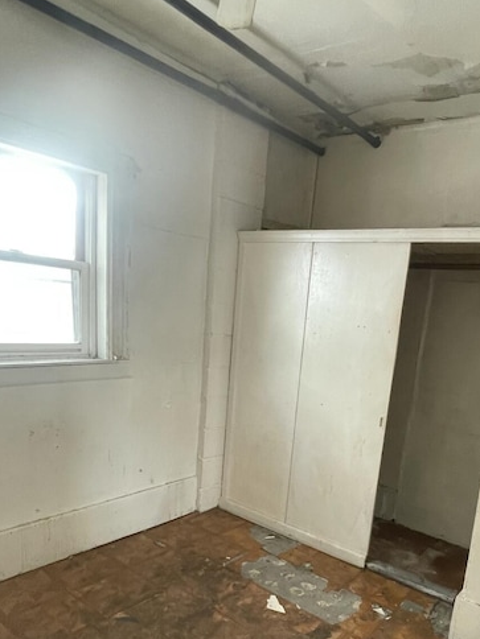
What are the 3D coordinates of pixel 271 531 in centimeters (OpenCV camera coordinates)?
(22, 149, 296)

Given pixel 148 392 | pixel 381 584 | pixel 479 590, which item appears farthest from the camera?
pixel 148 392

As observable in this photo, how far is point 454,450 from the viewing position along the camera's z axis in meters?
3.05

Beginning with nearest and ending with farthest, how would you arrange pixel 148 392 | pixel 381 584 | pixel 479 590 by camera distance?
pixel 479 590 → pixel 381 584 → pixel 148 392

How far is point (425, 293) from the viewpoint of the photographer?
3.32 m

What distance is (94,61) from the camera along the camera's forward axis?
2739 mm

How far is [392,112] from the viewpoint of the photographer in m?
3.13

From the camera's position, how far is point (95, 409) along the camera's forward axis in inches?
108

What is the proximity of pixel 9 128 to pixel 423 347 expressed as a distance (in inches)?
107

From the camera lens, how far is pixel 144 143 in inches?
116

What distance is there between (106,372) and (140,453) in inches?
23.0

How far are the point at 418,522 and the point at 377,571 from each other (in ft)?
2.87

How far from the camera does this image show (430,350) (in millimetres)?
3260

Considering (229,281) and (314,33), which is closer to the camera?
(314,33)

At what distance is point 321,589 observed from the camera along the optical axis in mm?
2269

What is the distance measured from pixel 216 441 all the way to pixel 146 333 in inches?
37.8

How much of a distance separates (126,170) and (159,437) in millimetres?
1582

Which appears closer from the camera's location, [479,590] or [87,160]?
[479,590]

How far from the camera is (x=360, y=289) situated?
266cm

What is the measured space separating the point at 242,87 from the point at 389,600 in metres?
3.21

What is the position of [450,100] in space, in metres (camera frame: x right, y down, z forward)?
(1.26, -1.24, 2.85)

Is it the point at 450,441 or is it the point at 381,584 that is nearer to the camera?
the point at 381,584

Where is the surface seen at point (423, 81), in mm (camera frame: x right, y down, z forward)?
(1032, -1264, 2703)
